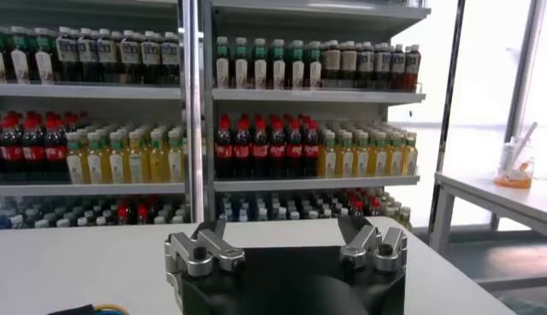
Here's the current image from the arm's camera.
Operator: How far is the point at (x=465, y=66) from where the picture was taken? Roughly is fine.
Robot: 6 feet
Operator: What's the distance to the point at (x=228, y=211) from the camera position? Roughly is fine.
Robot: 4 feet
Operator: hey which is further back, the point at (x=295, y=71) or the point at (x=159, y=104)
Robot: The point at (x=159, y=104)
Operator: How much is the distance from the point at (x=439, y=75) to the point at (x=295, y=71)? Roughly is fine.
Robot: 4 feet
